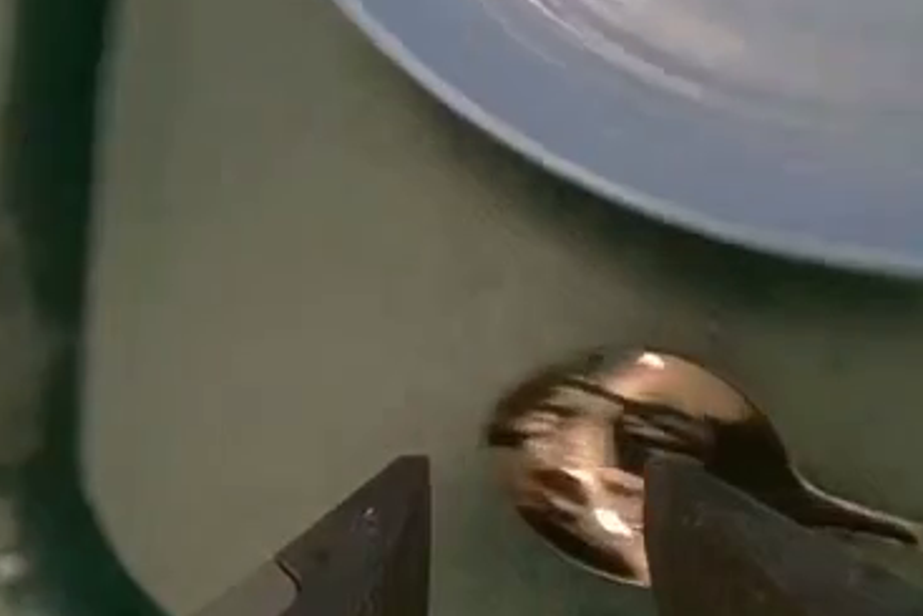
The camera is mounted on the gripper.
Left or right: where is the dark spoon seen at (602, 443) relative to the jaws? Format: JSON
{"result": "right"}
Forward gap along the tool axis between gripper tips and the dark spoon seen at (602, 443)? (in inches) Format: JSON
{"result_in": 1.6}
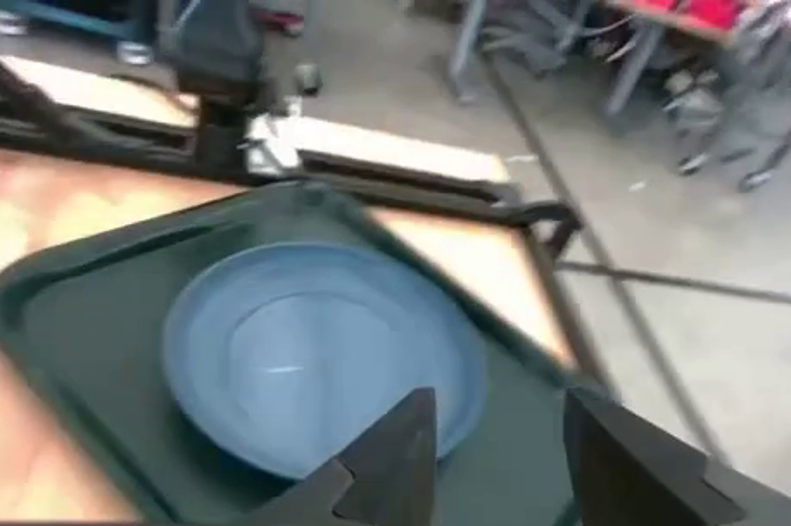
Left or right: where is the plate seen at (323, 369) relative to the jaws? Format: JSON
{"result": "left"}
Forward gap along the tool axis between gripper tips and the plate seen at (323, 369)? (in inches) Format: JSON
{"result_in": 12.1}
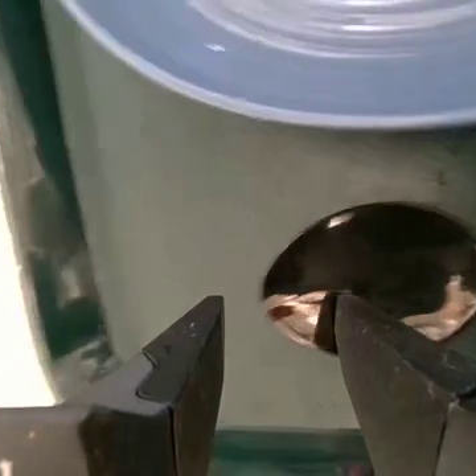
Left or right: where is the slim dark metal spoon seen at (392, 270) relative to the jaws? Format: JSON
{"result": "right"}
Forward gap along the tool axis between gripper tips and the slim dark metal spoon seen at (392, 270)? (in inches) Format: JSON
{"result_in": 0.5}
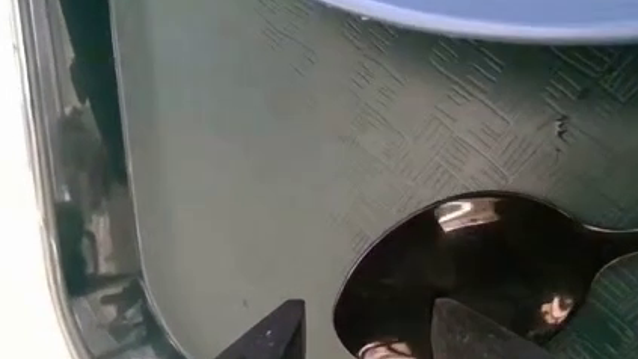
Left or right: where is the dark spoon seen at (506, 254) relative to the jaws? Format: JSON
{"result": "right"}
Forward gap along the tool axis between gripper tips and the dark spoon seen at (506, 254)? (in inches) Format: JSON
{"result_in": 0.4}
